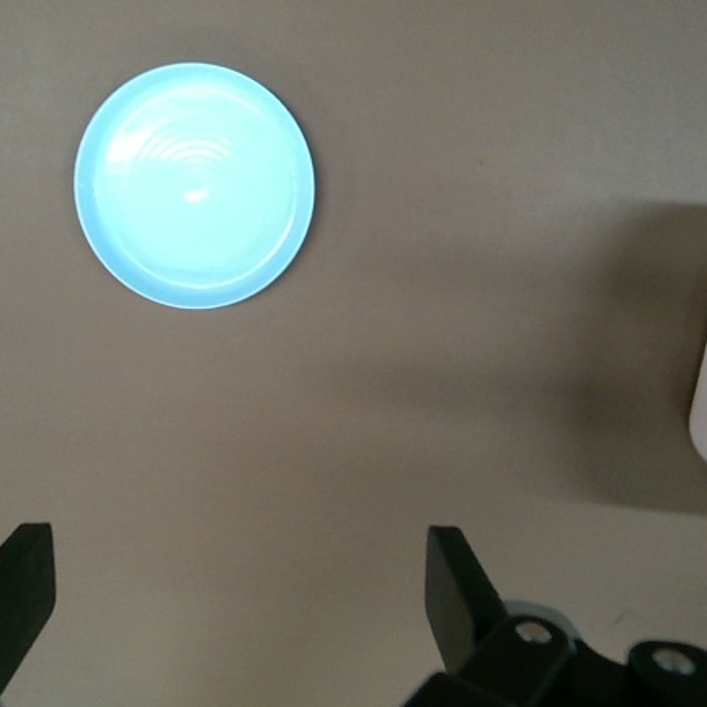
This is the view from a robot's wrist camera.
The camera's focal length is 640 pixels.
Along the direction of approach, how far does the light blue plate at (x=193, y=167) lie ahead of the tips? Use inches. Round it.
Approximately 14 in.
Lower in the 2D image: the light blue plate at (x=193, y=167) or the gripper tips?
The gripper tips.
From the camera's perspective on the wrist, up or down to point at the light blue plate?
Up.
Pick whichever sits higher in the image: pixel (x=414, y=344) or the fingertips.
Pixel (x=414, y=344).
